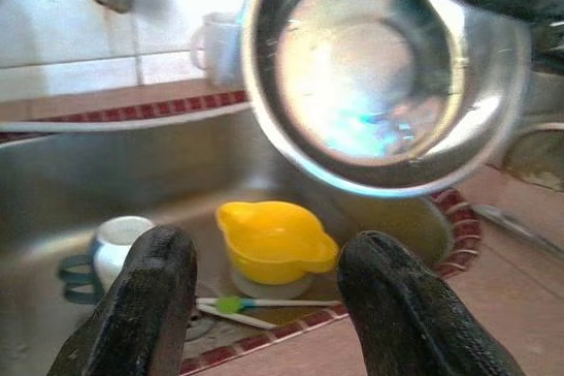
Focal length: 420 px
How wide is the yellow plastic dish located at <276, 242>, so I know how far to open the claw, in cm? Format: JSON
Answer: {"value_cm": 11.3}
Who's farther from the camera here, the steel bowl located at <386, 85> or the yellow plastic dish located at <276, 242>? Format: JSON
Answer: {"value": "yellow plastic dish"}
